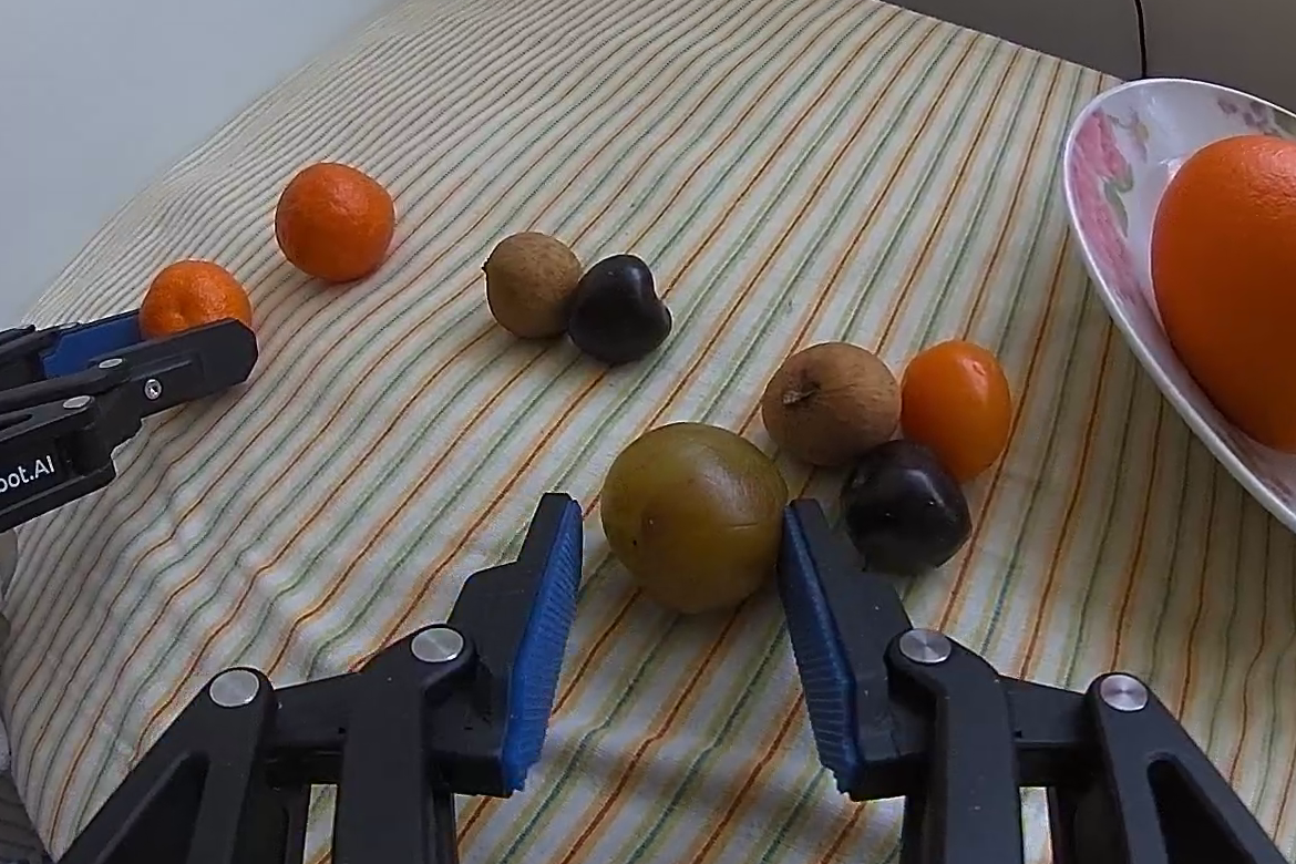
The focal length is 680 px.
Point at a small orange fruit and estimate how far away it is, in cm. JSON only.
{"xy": [957, 408], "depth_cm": 12.7}
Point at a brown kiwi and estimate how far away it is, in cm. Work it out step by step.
Pixel: (829, 404)
Opposite edges: (770, 438), (890, 369)
Size in the image = √((890 - 770)² + (438 - 369)²) = 138 px
True size ≈ 2.8 cm
Depth = focal length × true size / size in the image = 680 × 2.8 / 138 = 13.8 cm
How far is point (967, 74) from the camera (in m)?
0.235
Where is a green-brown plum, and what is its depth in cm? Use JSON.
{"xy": [693, 515], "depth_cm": 10.8}
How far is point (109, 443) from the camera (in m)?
0.109
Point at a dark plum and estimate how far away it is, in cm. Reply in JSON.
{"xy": [906, 506], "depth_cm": 11.4}
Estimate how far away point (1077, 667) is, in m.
0.104
